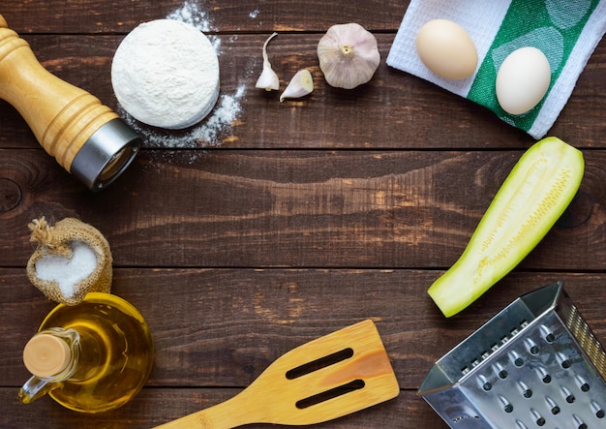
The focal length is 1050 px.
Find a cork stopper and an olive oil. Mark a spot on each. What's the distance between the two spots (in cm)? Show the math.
Cork stopper: at (46, 355), depth ≈ 74.0 cm
Olive oil: at (104, 352), depth ≈ 82.2 cm
Difference in the image plane ≈ 2.6 cm
Depth difference = 82.2 - 74.0 = 8.2 cm
Straight-line distance = sqrt(difference in the image plane^2 + depth difference^2) = sqrt(2.6^2 + 8.2^2) = 8.6 cm
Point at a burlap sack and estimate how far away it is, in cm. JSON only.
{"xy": [64, 249], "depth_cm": 81.0}
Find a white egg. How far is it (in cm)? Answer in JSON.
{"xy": [523, 80], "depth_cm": 83.0}
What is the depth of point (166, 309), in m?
0.881
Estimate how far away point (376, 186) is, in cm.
87.4
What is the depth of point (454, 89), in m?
0.866
